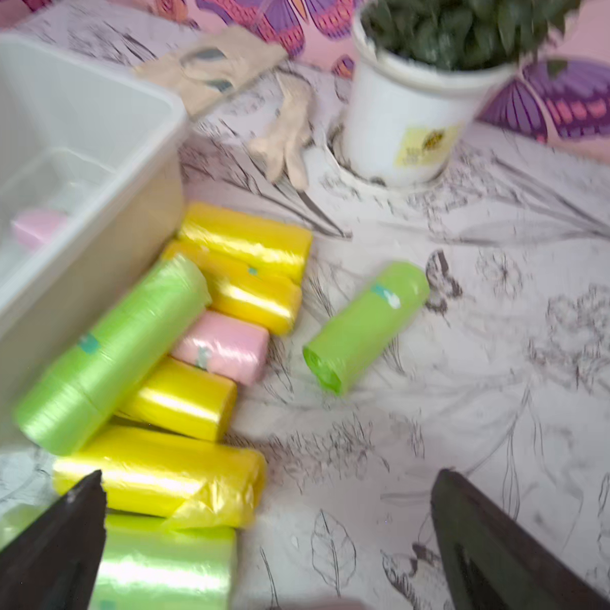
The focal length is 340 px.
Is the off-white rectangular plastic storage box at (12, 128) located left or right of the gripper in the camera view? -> left
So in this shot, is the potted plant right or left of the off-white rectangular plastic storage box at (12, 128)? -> right
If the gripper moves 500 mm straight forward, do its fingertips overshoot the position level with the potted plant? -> yes
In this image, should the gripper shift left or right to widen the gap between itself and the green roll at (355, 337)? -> left
